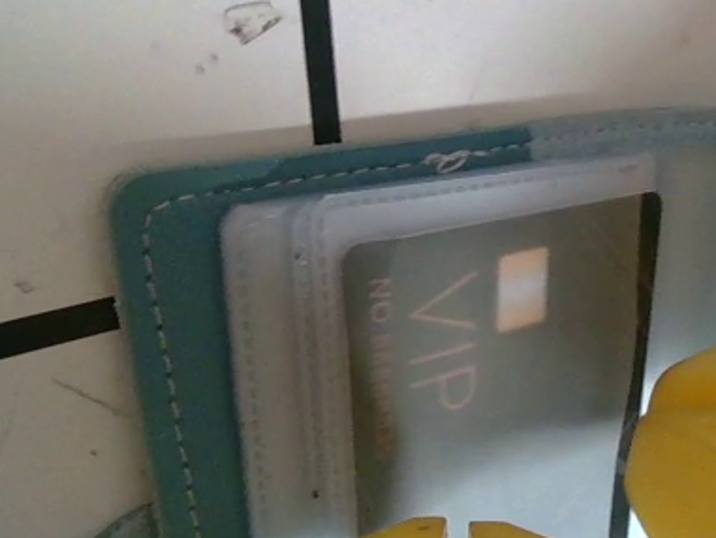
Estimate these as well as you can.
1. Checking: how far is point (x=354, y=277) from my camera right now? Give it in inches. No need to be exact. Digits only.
4
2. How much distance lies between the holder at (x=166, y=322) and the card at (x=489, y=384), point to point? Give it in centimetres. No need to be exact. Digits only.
5
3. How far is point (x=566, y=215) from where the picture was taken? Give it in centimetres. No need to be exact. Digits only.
11
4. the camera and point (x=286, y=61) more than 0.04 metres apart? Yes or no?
yes
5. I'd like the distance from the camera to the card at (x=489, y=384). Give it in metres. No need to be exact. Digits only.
0.11
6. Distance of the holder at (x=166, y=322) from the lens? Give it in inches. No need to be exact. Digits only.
3
